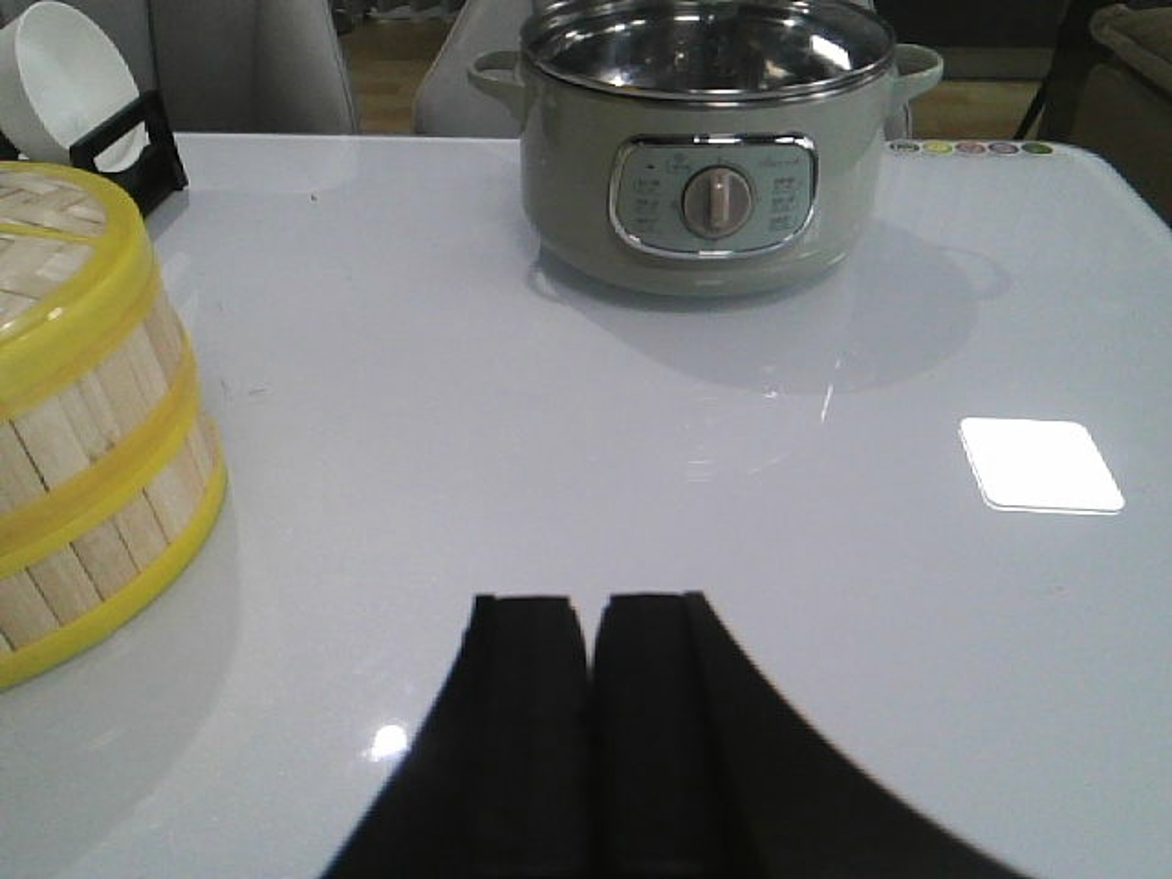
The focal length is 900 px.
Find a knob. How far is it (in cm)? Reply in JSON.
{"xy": [718, 196], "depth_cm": 51.8}
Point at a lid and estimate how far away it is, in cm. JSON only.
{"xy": [726, 50], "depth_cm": 65.3}
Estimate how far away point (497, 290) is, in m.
0.623
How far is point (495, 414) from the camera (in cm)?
50.8
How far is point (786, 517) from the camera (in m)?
0.432
